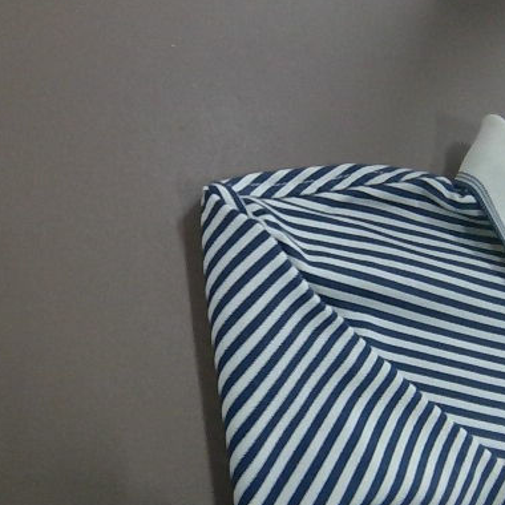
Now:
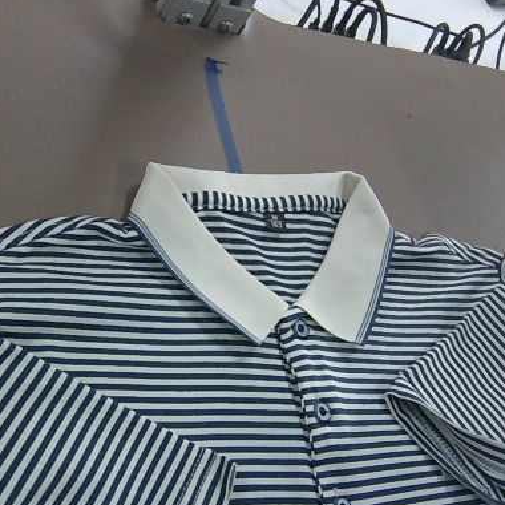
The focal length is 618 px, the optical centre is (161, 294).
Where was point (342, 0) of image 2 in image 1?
out of view
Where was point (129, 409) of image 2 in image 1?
[459, 426]
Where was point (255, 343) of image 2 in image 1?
out of view
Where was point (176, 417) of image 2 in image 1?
out of view
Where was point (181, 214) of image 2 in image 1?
out of view
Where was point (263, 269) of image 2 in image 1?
out of view
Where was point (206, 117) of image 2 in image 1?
out of view
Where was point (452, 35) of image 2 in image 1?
out of view
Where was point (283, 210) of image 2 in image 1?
out of view
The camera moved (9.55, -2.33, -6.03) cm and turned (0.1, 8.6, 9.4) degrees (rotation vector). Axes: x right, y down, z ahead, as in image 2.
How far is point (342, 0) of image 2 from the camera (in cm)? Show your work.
Same point in image 1: out of view, so can't triangulate
Depth by eye ≈ 62.7 cm
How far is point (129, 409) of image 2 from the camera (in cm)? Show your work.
Same point in image 1: (459, 426)
Lens distortion: small
With the camera's turn undone = (459, 426) rotated by (-0.1, -8.6, -9.4) degrees = (368, 379)
Disparity in x = 368 − 129 = 239 px
Pixels from centre = 368 − 161 = 207 px
Depth = (focal length × move right − pixels from centre × move ahead) / disparity = (618 × 9.55 − 207 × (-6.03)) / 239 = (5901.9 − (-1248.21)) / 239 = 7150.11 / 239 = 29.9 cm
